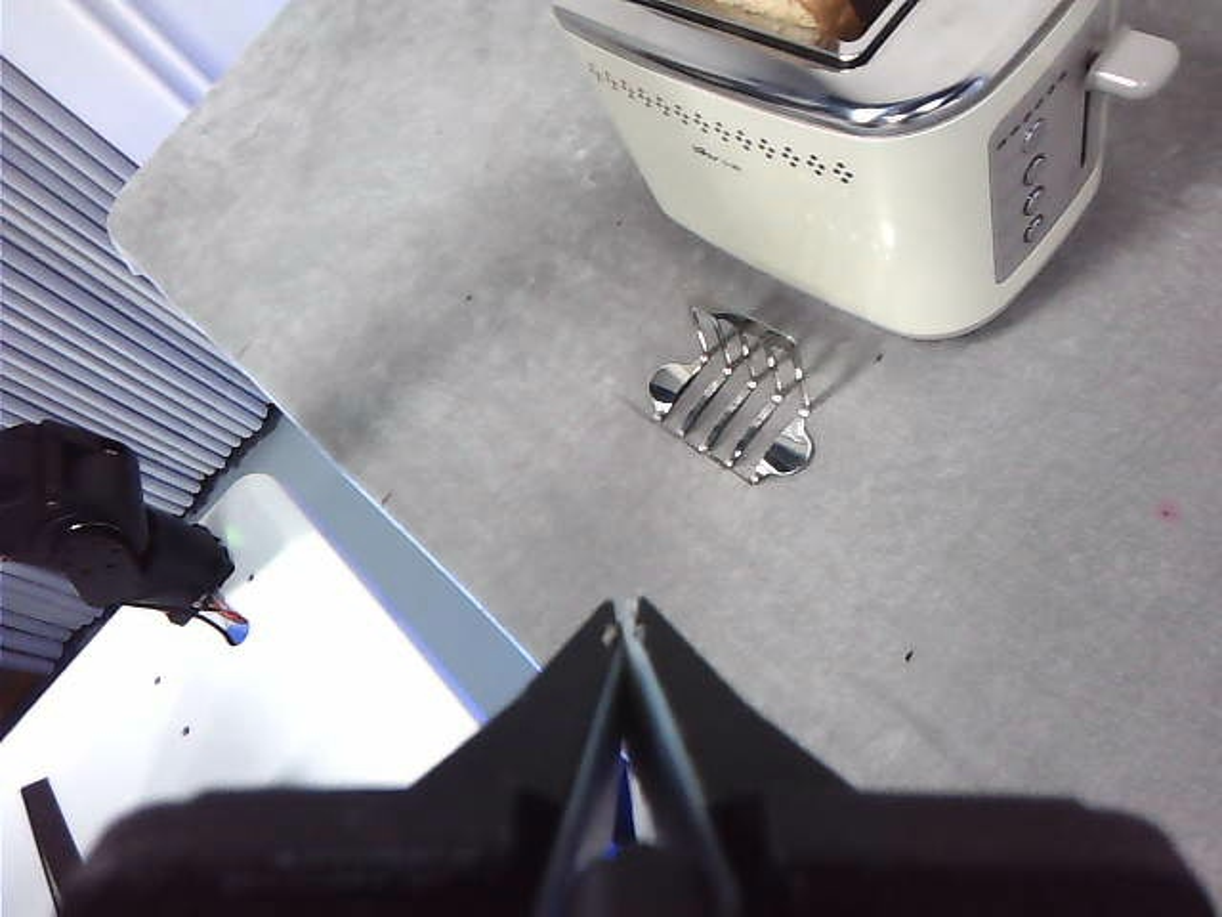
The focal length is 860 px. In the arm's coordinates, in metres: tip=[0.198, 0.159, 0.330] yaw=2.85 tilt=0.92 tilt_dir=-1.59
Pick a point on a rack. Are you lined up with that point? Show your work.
Rack: at (736, 396)
Where the gripper would land if lowered straight down: (859, 848)
Error right in the picture ~ -0.039 m
Error up in the picture ~ 0.239 m
Picture right, in the arm's axes = (cos(yaw), sin(yaw)) = (cos(2.85), sin(2.85)) = (-0.958, 0.287)
Picture up, in the arm's axes = (-sin(yaw), cos(yaw)) = (-0.287, -0.958)
Move = error right * picture right + error up * picture up = -0.039 * (-0.958, 0.287) + 0.239 * (-0.287, -0.958) = (-0.031, -0.240) m
Goal = tip + move = (0.198, 0.159) + (-0.031, -0.240) = (0.167, -0.081) m
Distance to move = sqrt((-0.031)**2 + (-0.240)**2) = 0.242 m
Lined up (within 0.02 m)? 0.242 >= 0.02, so no
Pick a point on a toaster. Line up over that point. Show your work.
Toaster: at (860, 134)
Where the gripper would land if lowered straight down: (859, 848)
Error right in the picture ~ 0.047 m
Error up in the picture ~ 0.233 m
Picture right, in the arm's axes = (cos(yaw), sin(yaw)) = (cos(2.85), sin(2.85)) = (-0.958, 0.287)
Picture up, in the arm's axes = (-sin(yaw), cos(yaw)) = (-0.287, -0.958)
Move = error right * picture right + error up * picture up = 0.047 * (-0.958, 0.287) + 0.233 * (-0.287, -0.958) = (-0.112, -0.210) m
Goal = tip + move = (0.198, 0.159) + (-0.112, -0.210) = (0.086, -0.051) m
Distance to move = sqrt((-0.112)**2 + (-0.210)**2) = 0.238 m
Lined up to begin with (within 0.02 m)? 0.238 >= 0.02, so no
